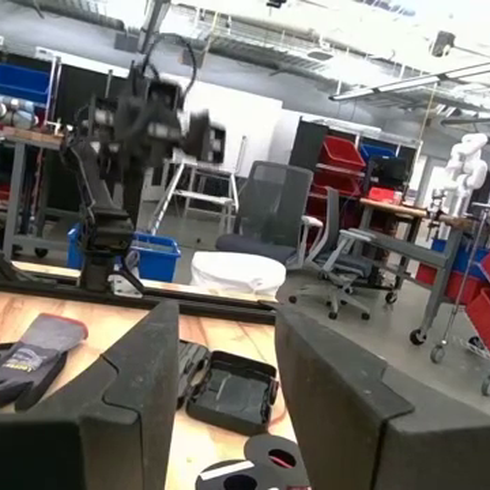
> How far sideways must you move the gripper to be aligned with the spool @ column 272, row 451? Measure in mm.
64 mm to the right
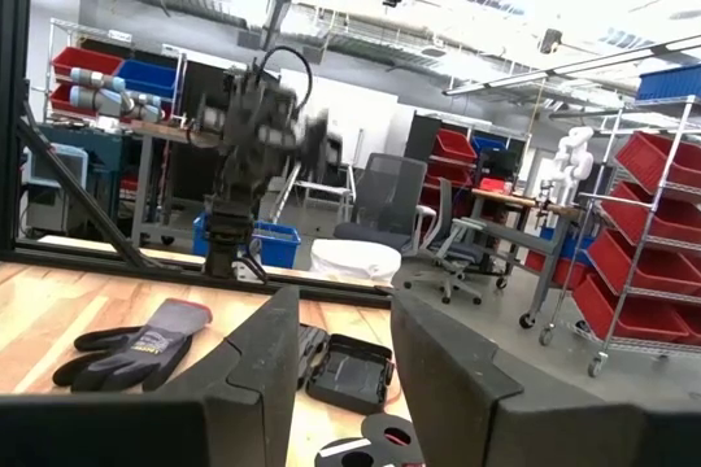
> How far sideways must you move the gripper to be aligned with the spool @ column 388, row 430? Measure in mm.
64 mm to the right
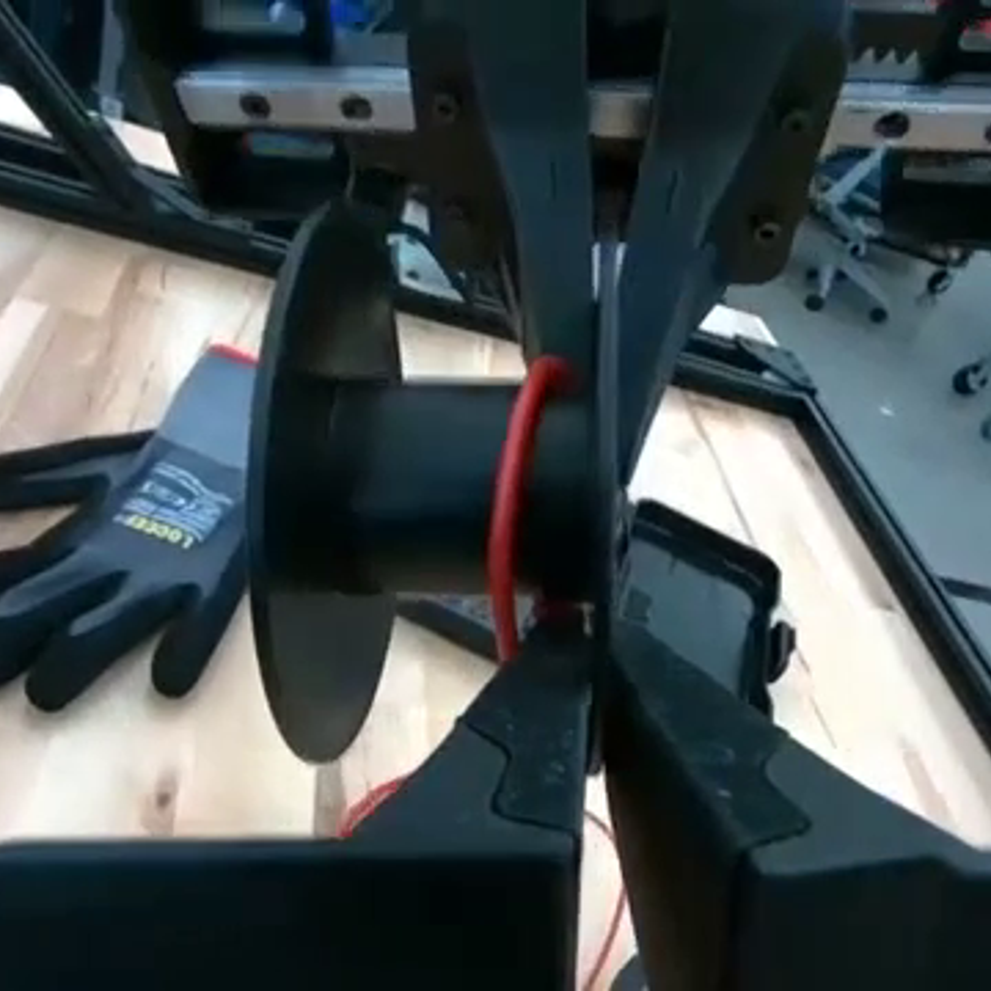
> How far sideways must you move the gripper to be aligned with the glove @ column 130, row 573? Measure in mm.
158 mm to the left
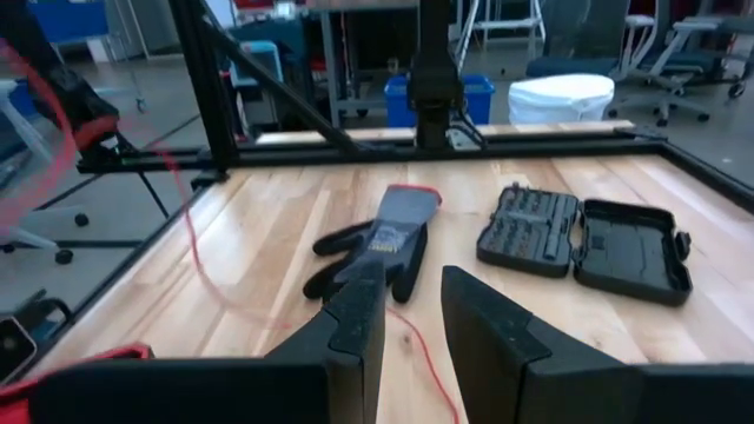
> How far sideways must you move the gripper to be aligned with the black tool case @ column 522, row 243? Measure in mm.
139 mm to the right
